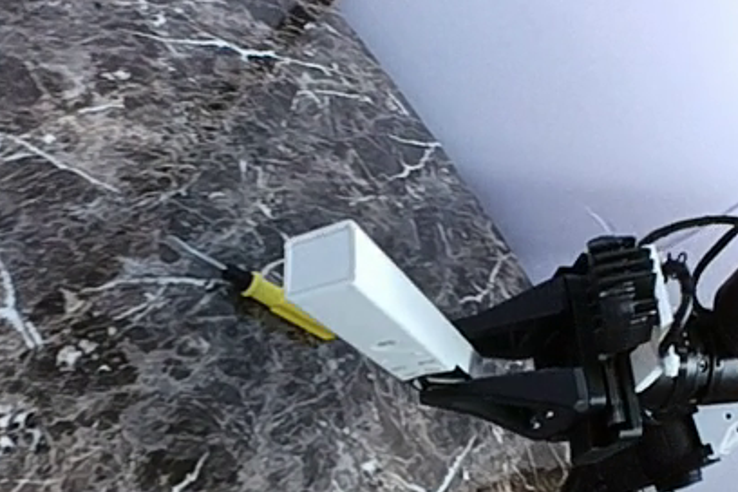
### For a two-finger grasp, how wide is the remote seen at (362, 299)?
I'd say 1.3 in.

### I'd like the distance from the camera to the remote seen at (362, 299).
Close to 8.5 in.

